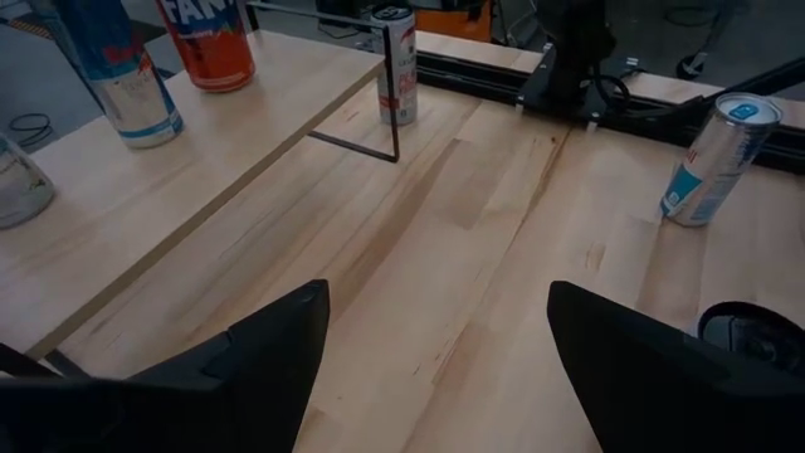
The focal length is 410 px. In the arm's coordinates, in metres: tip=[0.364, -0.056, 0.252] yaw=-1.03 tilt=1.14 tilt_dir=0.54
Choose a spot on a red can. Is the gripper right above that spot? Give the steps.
Red can: at (205, 24)
Spot straight below the gripper: below the picture
Gap right in the picture ≈ -0.183 m
Gap up in the picture ≈ 0.312 m
Picture right, in the arm's axes = (cos(yaw), sin(yaw)) = (cos(-1.03), sin(-1.03)) = (0.515, -0.857)
Picture up, in the arm's axes = (-sin(yaw), cos(yaw)) = (0.857, 0.515)
Move = gap right × picture right + gap up × picture up = -0.183 × (0.515, -0.857) + 0.312 × (0.857, 0.515) = (0.173, 0.318) m
New position = tip + move = (0.364, -0.056) + (0.173, 0.318) = (0.537, 0.262) m
Length of the move = √(0.173² + 0.318²) = 0.362 m
Lined up (within 0.02 m)? 0.362 ≥ 0.02, so no
